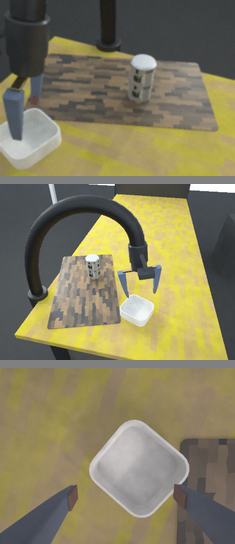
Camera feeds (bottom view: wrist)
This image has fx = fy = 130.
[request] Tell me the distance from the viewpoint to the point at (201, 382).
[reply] 0.212 m or so.
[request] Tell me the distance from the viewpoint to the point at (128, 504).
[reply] 0.209 m or so.
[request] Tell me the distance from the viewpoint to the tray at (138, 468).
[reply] 0.226 m or so.
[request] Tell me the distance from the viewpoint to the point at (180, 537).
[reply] 0.226 m or so.
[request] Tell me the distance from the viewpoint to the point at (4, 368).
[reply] 0.243 m or so.
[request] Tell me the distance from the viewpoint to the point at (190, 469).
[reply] 0.219 m or so.
